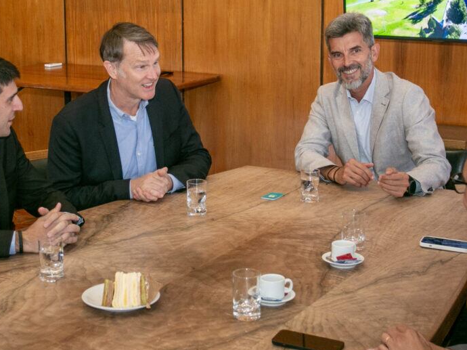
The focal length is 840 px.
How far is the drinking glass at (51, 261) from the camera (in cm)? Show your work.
Endpoints: (52, 242), (52, 282)
Physical size ≈ 11.7 cm
Size in pixels = 282 − 242 = 40 px
Distance = focal length × physical size ÷ size in pixels = 840 × 11.7 ÷ 40 = 245.7 cm
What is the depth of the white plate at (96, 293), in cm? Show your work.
Endpoints: (81, 294), (154, 304)
Physical size ≈ 20.4 cm
Size in pixels = √((154 − 81)² + (304 − 294)²) = 74 px
Distance = focal length × physical size ÷ size in pixels = 840 × 20.4 ÷ 74 = 231.6 cm
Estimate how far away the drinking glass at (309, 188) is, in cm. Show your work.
Endpoints: (309, 171), (309, 202)
Physical size ≈ 12.5 cm
Size in pixels = 202 − 171 = 31 px
Distance = focal length × physical size ÷ size in pixels = 840 × 12.5 ÷ 31 = 338.7 cm
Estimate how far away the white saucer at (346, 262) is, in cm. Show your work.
Endpoints: (321, 258), (364, 259)
Physical size ≈ 13.2 cm
Size in pixels = √((364 − 321)² + (259 − 258)²) = 43 px
Distance = focal length × physical size ÷ size in pixels = 840 × 13.2 ÷ 43 = 257.9 cm
